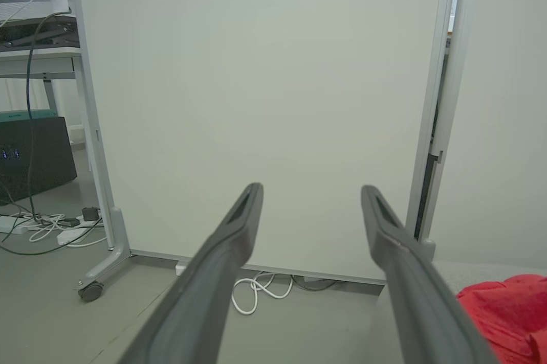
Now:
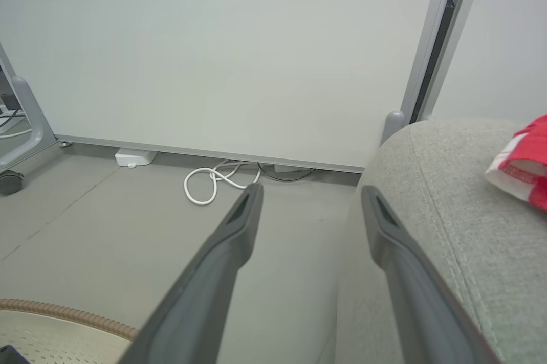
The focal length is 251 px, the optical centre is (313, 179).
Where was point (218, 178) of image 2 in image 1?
[258, 288]
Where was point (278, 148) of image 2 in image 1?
[308, 263]
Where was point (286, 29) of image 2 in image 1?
[317, 184]
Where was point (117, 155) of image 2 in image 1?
[177, 266]
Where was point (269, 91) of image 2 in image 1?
[303, 222]
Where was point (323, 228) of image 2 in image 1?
[347, 337]
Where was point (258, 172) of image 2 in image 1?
[290, 282]
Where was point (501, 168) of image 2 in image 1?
hidden
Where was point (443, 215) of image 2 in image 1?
hidden
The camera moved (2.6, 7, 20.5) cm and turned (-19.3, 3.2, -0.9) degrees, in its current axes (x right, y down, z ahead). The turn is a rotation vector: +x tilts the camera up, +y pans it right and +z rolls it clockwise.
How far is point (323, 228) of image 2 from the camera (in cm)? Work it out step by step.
Match in image 1: (347, 337)
Lens distortion: small
Corrected for the turn = (347, 337) rotated by (19.3, -3.2, 0.9) degrees = (328, 236)
Shift in y = 236 - 228 = 8 px, too small to triangulate
Depth by eye ≈ 59.6 cm
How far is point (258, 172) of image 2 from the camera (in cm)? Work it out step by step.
Match in image 1: (290, 282)
Lens distortion: small
Corrected for the turn = (290, 282) rotated by (19.3, -3.2, 0.9) degrees = (277, 192)
Shift in y = 192 - 172 = 20 px
Pixels from centre = 192 - 179 = 13 px
Depth = (focal length * move down - pixels from centre * move ahead) / shift = (251 * 7 - 13 * 20.5) / 20 = (1757 - 266.5) / 20 = 1490.5 / 20 = 74.5 cm
